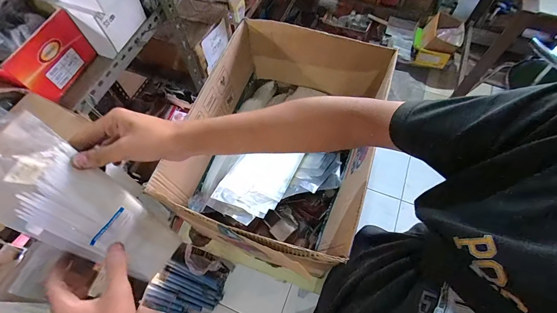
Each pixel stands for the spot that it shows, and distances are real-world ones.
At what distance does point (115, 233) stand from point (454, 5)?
2.400 m

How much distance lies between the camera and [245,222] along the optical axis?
1.590 feet

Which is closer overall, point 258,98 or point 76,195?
point 76,195

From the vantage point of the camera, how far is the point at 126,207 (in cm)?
41.5

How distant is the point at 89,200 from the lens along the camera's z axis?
1.185 feet

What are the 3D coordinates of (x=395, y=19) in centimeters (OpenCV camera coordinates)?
(82.5, -96.3, 198.6)

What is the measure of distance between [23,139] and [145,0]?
0.432 metres

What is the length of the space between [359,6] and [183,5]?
1716 mm

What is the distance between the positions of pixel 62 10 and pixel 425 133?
2.025 ft

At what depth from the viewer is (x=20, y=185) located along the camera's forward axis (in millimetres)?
296

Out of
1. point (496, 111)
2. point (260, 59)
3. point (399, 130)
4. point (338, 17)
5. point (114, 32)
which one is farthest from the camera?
point (338, 17)

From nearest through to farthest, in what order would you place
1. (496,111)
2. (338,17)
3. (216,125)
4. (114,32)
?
1. (496,111)
2. (216,125)
3. (114,32)
4. (338,17)

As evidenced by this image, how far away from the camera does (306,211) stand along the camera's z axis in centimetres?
61.6

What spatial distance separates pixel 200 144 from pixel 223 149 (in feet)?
0.104

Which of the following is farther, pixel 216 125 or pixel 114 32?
pixel 114 32

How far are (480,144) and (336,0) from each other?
2094 millimetres

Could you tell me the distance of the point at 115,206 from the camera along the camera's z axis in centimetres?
39.6

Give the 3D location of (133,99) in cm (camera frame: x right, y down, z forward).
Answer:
(-61.3, -24.2, 119.3)

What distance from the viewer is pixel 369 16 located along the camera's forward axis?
2.047 metres

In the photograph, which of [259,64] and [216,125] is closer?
[216,125]

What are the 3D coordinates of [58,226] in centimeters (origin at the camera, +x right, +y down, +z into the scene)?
(-26.4, 8.4, 34.0)

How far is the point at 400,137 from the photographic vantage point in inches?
12.63

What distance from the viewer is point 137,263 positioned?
19.58 inches
